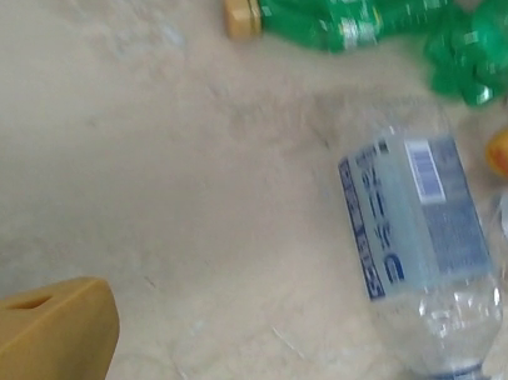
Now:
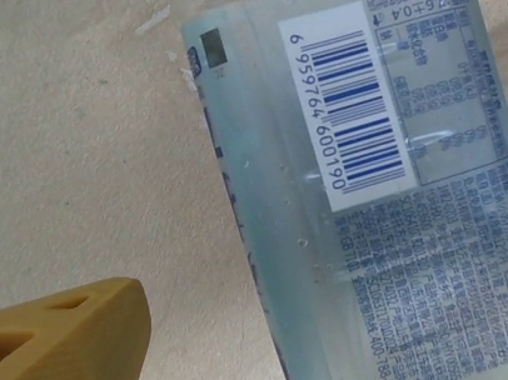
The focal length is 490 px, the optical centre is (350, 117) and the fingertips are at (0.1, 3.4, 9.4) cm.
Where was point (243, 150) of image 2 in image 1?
[393, 178]
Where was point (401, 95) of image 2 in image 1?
[439, 170]
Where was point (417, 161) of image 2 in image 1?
[445, 192]
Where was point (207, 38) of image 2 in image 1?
[380, 142]
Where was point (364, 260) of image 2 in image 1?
[430, 220]
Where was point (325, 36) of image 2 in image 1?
[417, 148]
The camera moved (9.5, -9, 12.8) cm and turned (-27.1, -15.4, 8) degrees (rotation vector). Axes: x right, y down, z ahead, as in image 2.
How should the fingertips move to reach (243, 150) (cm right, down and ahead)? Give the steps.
Same point in image 1: (393, 178)
Lens distortion: small
Corrected for the turn = (393, 178) rotated by (27.1, 15.4, -8) degrees = (533, -84)
Parallax in x = 533 − 243 = 290 px
Pixels from centre = 533 − 350 = 183 px
Depth = (focal length × move right − pixels from centre × move ahead) / parallax = (490 × 9.5 − 183 × 12.8) / 290 = (4655 − 2342.4) / 290 = 2312.6 / 290 = 8.0 cm
Right of the camera = (x − centre x) × depth / focal length = (243 − 350) × 8.0 / 490 = -1.7 cm
Down from the camera = (y − centre y) × depth / focal length = (150 − 117) × 8.0 / 490 = 0.5 cm
Offset = (right, down, depth) − fingertips = (-1.7, 0.5, 8.0) − (0.1, 3.4, 9.4) = (-1.8, -2.9, -1.4) cm
Would the fingertips close on that exact spot? no
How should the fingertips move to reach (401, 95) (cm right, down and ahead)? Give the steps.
Same point in image 1: (439, 170)
Lens distortion: small
Corrected for the turn = (439, 170) rotated by (27.1, 15.4, -8) degrees = (590, -104)
Parallax in y = -104 − 95 = -199 px
Pixels from centre = -104 − 117 = -221 px
Depth = (focal length × move down − pixels from centre × move ahead) / parallax = (490 × (-9) − (-221) × 12.8) / (-199) = (-4410 − (-2828.8)) / (-199) = -1581.2 / (-199) = 7.9 cm
Right of the camera = (x − centre x) × depth / focal length = (401 − 350) × 7.9 / 490 = 0.8 cm
Down from the camera = (y − centre y) × depth / focal length = (95 − 117) × 7.9 / 490 = -0.4 cm
Offset = (right, down, depth) − fingertips = (0.8, -0.4, 7.9) − (0.1, 3.4, 9.4) = (0.7, -3.8, -1.5) cm
Would the fingertips close on that exact spot? no
